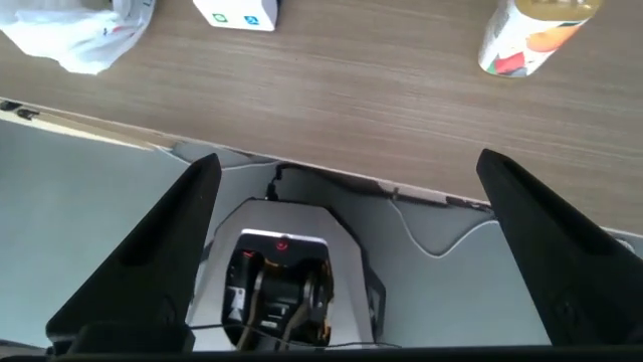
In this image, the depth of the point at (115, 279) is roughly 73 mm.
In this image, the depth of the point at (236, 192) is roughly 1097 mm.
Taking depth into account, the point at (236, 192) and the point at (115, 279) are 1051 mm apart.
